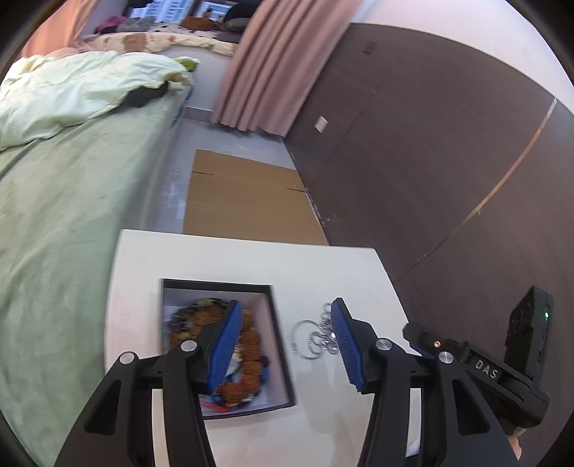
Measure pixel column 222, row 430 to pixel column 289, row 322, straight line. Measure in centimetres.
15.4
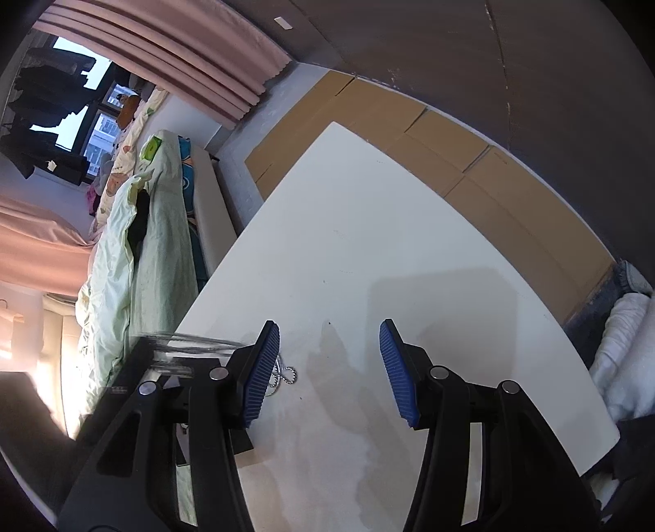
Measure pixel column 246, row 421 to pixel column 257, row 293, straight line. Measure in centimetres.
18.8
